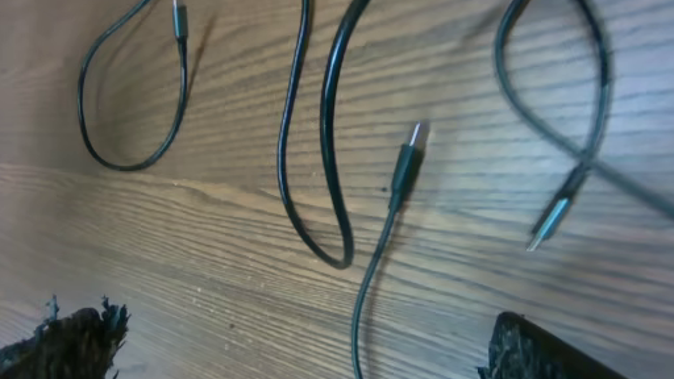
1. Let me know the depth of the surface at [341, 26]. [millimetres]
That's 264 millimetres.
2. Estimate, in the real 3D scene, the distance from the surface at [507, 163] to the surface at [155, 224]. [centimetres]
I get 28.1 centimetres.
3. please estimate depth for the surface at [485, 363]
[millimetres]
228 millimetres or so.
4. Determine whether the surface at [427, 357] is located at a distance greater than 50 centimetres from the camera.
No.
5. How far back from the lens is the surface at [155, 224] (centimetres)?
35.8 centimetres from the camera.
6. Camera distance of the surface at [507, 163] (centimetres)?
It's 22.2 centimetres away.
